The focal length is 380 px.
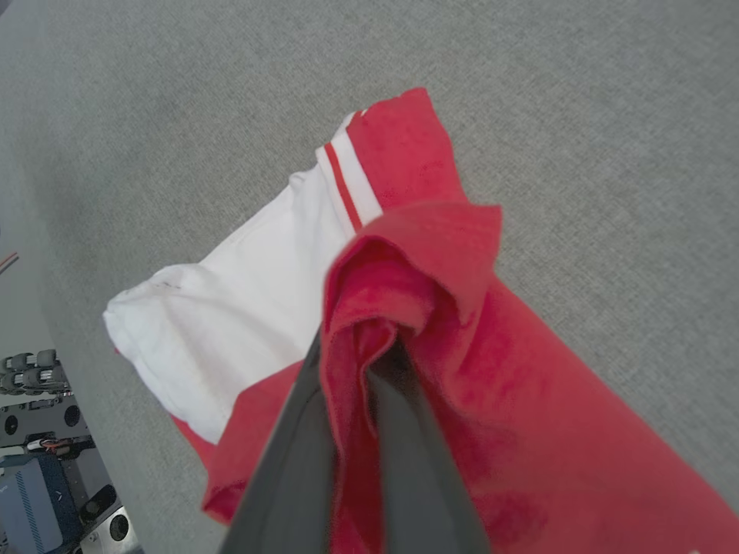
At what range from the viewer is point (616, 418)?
0.453 ft

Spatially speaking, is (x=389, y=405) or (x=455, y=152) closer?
(x=389, y=405)

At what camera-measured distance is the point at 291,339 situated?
0.162 metres

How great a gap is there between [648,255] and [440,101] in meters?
0.109

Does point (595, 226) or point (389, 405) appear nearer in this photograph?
point (389, 405)

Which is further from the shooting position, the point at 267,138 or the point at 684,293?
the point at 267,138

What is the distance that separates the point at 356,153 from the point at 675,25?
15.5 centimetres

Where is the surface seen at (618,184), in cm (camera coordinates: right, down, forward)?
(10.0, -3.8, 15.8)

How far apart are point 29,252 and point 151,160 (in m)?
0.128

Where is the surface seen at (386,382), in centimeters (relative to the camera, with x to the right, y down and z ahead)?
(0.3, 2.2, 7.8)

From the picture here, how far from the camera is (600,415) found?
13.8 cm

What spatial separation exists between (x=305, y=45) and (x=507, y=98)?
115 mm

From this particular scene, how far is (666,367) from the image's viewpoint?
14.1cm

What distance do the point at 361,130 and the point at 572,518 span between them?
16.7 centimetres

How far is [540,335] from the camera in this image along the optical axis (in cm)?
14.8

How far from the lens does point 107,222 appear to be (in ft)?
0.745

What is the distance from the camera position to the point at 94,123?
0.809 ft

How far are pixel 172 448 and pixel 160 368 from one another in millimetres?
69

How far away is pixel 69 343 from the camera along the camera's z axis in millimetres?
225

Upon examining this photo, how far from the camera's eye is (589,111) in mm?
167

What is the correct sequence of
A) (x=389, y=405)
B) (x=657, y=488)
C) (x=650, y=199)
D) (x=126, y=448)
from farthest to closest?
(x=126, y=448)
(x=650, y=199)
(x=657, y=488)
(x=389, y=405)

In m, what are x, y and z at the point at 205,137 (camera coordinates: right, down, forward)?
(-0.096, -0.082, 0.213)

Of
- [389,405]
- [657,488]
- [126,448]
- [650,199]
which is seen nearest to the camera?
[389,405]
